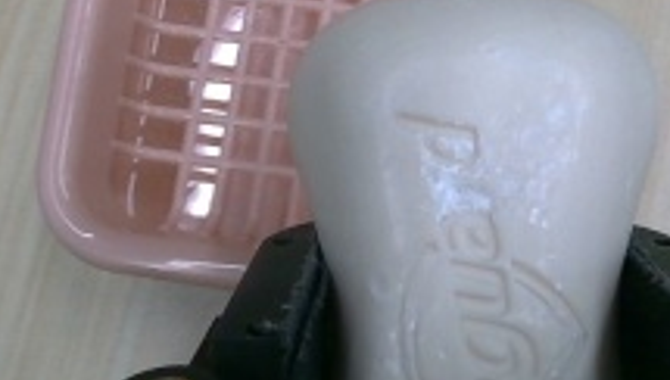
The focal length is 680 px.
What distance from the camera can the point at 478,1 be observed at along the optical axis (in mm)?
84

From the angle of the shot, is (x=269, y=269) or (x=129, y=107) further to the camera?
(x=129, y=107)

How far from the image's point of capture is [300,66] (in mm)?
90

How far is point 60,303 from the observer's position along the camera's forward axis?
17.4cm

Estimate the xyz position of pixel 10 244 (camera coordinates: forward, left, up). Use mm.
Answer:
(177, 80, -14)

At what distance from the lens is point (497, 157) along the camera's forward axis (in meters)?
0.074

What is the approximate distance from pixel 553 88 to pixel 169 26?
0.361 feet

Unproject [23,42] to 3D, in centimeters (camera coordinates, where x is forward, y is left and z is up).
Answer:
(18.5, 7.9, 3.8)

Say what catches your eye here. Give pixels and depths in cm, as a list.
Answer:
- white soap [481,297]: 7.2 cm
- pink dish [263,63]: 16.3 cm

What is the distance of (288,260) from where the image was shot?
85mm

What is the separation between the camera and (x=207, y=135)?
0.160 m

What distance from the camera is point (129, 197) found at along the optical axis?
15.6 cm

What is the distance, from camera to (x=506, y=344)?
0.071 meters

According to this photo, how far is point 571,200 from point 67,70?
0.114m

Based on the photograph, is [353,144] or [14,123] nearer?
[353,144]

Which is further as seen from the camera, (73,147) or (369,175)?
(73,147)

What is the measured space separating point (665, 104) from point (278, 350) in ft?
0.441

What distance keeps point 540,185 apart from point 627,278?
1.9cm
